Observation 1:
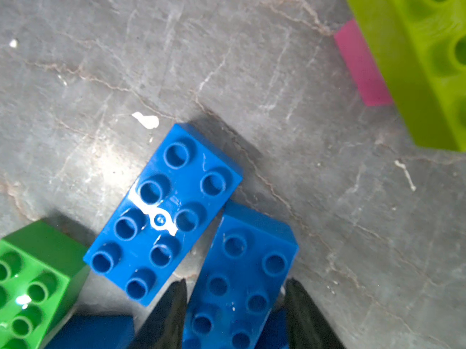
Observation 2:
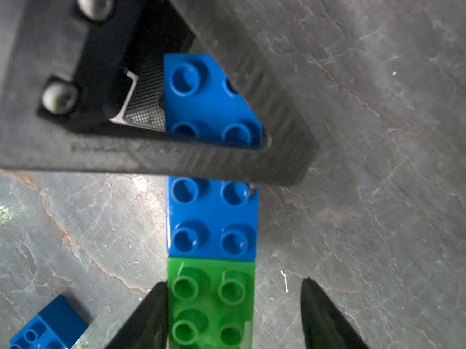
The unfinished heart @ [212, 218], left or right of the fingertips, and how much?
0.9 centimeters to the left

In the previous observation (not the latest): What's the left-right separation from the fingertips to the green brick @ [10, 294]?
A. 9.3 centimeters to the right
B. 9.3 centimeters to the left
B

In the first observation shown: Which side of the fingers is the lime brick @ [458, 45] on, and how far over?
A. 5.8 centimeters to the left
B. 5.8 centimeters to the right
B

